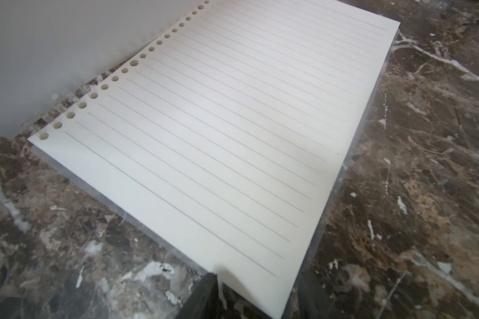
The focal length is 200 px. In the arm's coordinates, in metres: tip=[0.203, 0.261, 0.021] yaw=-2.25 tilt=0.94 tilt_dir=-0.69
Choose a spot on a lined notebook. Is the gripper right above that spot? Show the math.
Lined notebook: at (210, 137)
Spot straight below the gripper: (258, 281)
Offset right in the image ≈ -0.033 m
Offset up in the image ≈ 0.080 m
Image right, in the arm's axes = (cos(yaw), sin(yaw)) = (cos(-2.25), sin(-2.25)) = (-0.628, -0.778)
Image up, in the arm's axes = (-sin(yaw), cos(yaw)) = (0.778, -0.628)
Move = offset right × image right + offset up × image up = -0.033 × (-0.628, -0.778) + 0.080 × (0.778, -0.628) = (0.083, -0.025) m
Goal = tip + move = (0.203, 0.261) + (0.083, -0.025) = (0.286, 0.236) m
Distance to move = √(0.083² + (-0.025)²) = 0.087 m
Lined up (within 0.02 m)? 0.087 ≥ 0.02, so no
